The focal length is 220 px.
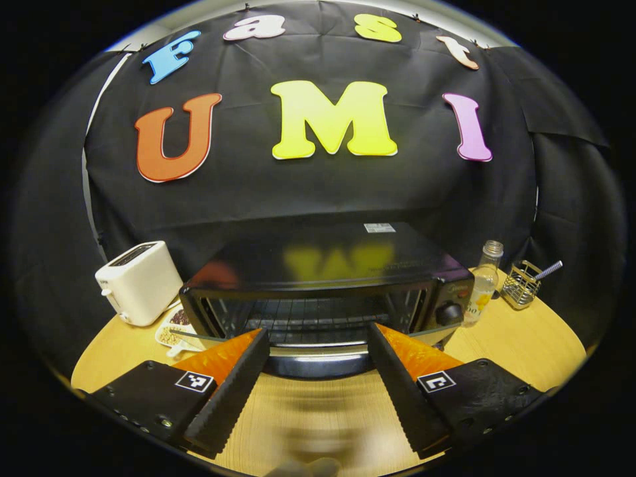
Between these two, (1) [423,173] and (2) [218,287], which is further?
(1) [423,173]

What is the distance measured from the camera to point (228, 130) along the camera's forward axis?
45.5 centimetres

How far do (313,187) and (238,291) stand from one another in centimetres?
38.3

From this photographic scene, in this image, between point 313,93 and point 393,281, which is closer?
point 393,281

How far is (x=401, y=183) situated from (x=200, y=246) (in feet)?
1.871

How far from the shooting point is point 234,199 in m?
0.499

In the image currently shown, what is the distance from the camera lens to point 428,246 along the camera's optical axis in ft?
0.793

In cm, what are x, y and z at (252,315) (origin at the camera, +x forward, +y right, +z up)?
(32.2, -11.0, -14.5)

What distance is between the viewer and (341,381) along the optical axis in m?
0.234

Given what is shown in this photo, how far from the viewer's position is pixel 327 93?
448 mm

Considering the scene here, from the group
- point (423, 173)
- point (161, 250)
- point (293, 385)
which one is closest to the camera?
point (293, 385)

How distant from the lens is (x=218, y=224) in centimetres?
50.7

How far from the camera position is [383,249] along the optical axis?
0.247 m

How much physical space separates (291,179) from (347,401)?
0.517 m

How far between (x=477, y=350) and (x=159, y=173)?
33.80 inches

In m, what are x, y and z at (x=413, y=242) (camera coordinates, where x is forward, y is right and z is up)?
(0.257, 0.124, -0.006)

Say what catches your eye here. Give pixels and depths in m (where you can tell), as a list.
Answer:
- glass bottle (483, 281)
- utensil (550, 269)
- black electric oven (324, 265): 0.220 m
- round wooden table (517, 338)
- wire rack (311, 318)
- white toaster (139, 291)

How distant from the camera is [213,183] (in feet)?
1.591
